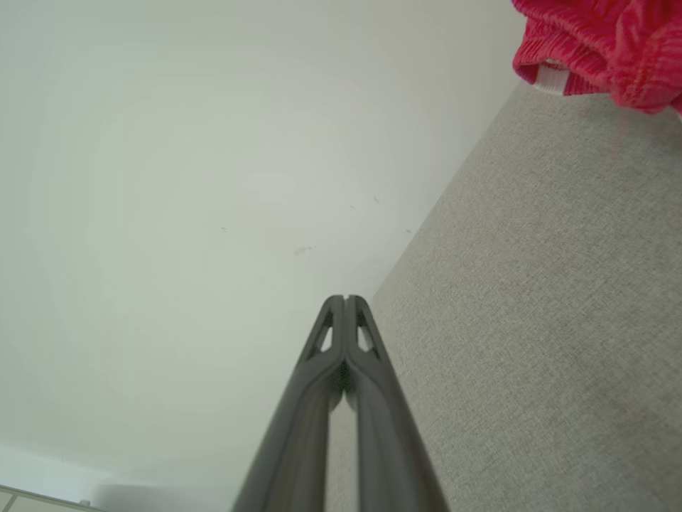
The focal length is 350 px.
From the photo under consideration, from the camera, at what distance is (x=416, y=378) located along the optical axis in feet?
0.930

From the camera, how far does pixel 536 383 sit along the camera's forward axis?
6.87 inches

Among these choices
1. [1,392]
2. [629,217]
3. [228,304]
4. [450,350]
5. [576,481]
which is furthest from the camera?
[1,392]

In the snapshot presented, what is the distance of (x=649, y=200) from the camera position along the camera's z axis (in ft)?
0.507

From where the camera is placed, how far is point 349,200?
1.468ft

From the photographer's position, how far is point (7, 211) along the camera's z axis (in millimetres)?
456

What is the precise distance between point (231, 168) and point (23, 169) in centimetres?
26.9

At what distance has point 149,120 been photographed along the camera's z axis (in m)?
0.410

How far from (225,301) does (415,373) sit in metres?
0.318

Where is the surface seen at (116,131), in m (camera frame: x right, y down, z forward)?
(-0.269, -0.149, 0.416)

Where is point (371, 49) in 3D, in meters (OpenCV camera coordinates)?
(0.033, -0.232, 0.386)

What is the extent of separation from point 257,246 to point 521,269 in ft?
1.108

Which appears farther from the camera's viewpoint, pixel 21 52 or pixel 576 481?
pixel 21 52

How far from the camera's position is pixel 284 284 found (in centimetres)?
49.7

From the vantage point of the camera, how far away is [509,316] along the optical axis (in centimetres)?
21.3

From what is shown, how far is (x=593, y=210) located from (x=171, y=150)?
0.424 meters

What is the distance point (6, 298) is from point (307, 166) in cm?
49.1

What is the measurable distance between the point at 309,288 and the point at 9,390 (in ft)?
1.859

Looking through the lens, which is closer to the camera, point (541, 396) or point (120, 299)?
point (541, 396)

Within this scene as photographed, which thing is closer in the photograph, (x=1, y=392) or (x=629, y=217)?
(x=629, y=217)

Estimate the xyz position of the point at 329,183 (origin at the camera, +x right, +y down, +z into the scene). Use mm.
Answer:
(-15, -91, 438)

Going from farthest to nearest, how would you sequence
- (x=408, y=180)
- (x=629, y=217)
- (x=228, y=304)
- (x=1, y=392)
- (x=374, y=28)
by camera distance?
1. (x=1, y=392)
2. (x=228, y=304)
3. (x=408, y=180)
4. (x=374, y=28)
5. (x=629, y=217)

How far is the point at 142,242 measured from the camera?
0.458m
